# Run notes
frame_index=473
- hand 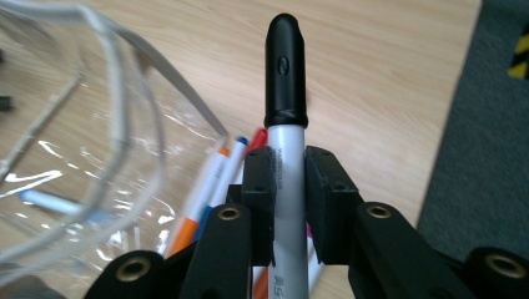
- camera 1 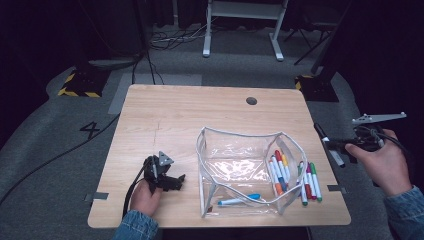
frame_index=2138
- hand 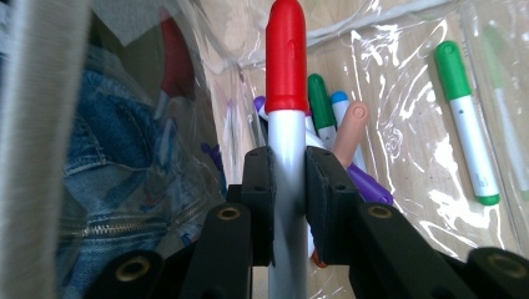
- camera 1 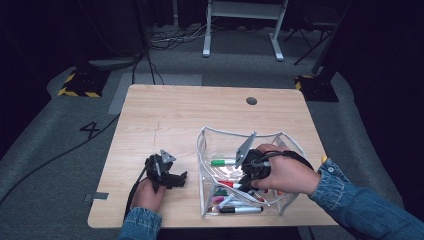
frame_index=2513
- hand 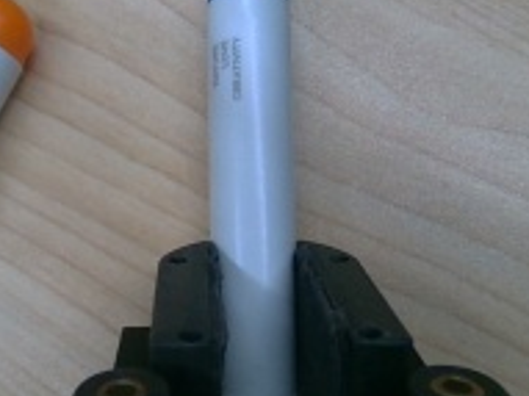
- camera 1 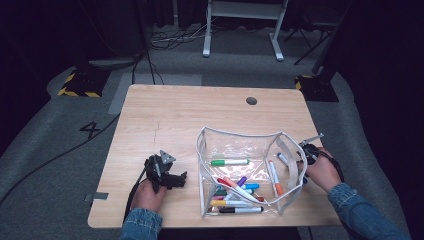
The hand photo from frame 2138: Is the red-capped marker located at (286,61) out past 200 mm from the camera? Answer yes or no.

No

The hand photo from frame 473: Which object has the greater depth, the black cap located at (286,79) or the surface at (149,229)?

The surface at (149,229)

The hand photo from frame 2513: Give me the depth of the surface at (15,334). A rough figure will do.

110 mm

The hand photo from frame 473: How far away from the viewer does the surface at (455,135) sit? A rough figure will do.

1019 mm

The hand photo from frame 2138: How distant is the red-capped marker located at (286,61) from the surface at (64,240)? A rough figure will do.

211 mm

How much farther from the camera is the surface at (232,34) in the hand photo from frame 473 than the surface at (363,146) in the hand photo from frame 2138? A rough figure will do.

165 mm

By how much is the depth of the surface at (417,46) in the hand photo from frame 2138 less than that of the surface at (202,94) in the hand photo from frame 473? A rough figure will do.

136 mm

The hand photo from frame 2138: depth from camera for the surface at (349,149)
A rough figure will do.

193 mm

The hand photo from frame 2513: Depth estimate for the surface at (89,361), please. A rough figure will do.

110 mm

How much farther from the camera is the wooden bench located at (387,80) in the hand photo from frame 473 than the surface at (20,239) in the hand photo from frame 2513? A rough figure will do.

243 mm

